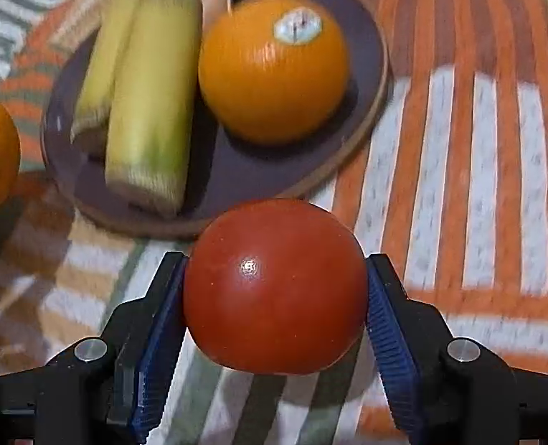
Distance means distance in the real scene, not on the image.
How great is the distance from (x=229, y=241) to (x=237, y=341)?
0.91 inches

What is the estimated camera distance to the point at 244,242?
10.2 centimetres

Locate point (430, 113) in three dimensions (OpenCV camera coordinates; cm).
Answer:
(7.4, -5.0, 19.5)

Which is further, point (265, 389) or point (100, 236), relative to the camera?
point (100, 236)

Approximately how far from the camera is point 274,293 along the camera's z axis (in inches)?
3.81

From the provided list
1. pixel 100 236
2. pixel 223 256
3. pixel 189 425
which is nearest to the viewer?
pixel 223 256

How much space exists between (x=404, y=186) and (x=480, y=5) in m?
0.14

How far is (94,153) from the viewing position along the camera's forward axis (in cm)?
21.5

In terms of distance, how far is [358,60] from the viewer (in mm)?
204

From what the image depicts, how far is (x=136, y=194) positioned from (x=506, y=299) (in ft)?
0.51

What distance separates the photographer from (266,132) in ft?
0.60

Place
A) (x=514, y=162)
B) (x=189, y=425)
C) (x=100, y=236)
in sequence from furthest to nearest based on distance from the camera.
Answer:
(x=100, y=236), (x=514, y=162), (x=189, y=425)

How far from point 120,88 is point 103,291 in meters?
0.09

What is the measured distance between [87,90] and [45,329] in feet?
0.40

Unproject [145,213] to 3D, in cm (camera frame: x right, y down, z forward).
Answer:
(-5.6, -0.3, 19.0)

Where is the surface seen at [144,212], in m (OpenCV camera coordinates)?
(-0.057, -0.004, 0.191)

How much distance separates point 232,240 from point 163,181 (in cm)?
7.7

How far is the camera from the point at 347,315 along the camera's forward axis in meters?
0.10

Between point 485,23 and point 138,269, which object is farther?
point 485,23

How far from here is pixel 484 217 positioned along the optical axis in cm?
17.3

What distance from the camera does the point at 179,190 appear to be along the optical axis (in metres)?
0.17

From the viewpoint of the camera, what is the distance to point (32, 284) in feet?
0.64

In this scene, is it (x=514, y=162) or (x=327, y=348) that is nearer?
(x=327, y=348)
